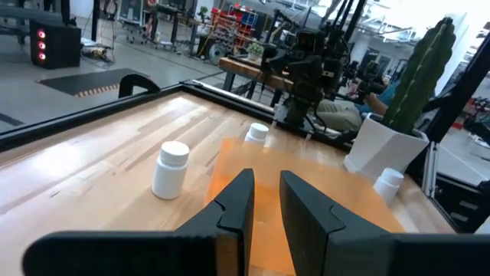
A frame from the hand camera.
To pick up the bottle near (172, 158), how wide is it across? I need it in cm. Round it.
around 4 cm

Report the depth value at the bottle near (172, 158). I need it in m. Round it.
around 0.31 m

